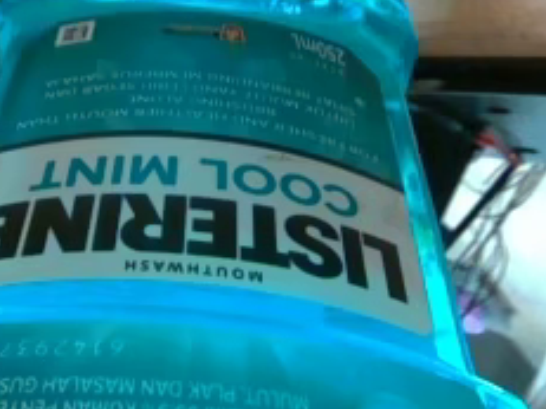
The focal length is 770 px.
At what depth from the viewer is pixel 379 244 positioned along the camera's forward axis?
0.297ft

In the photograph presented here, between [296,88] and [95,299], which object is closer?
[95,299]

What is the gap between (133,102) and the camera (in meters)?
0.094

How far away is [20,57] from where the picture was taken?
106 millimetres

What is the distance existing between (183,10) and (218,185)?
3.2 cm

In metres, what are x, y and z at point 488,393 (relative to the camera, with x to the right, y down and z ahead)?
(0.021, 0.018, 0.079)

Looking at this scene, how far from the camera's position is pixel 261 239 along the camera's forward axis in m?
0.083

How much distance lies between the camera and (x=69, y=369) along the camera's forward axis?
64mm

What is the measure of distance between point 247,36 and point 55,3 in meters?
0.030

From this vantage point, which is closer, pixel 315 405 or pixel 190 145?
pixel 315 405

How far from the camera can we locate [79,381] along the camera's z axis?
0.063m

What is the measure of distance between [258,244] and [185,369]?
21mm

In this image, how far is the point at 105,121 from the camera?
0.092 metres

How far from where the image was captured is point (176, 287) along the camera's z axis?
0.251ft

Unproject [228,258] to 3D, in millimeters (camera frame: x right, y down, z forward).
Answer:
(-5, 6, 80)

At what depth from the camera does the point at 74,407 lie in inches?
2.44

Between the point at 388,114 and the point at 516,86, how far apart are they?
0.329 meters

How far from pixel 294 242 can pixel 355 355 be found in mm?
17

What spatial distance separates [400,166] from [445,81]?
35.9 centimetres

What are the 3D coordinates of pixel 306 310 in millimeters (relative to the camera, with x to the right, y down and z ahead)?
(3, 11, 79)
